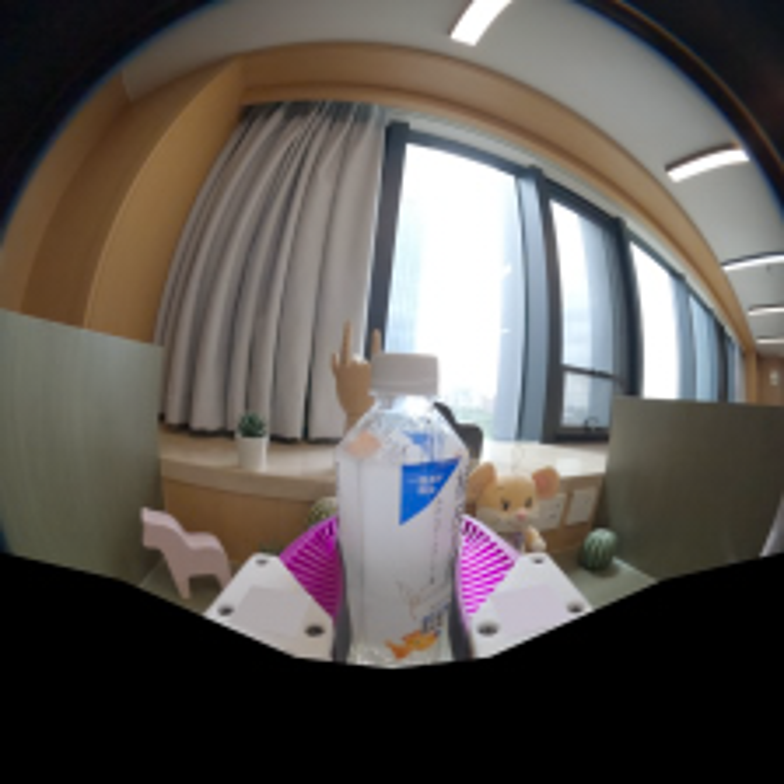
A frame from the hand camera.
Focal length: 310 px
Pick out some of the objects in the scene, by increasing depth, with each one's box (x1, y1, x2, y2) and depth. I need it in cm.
- pink horse figurine: [140, 508, 231, 598]; 32.6 cm
- green striped ball: [308, 497, 336, 528]; 42.0 cm
- plush mouse toy: [466, 462, 560, 553]; 47.0 cm
- potted plant: [234, 413, 270, 472]; 47.7 cm
- green striped ball: [578, 528, 616, 570]; 47.8 cm
- wooden hand model: [332, 322, 382, 430]; 58.8 cm
- gray curtain: [154, 102, 385, 438]; 74.2 cm

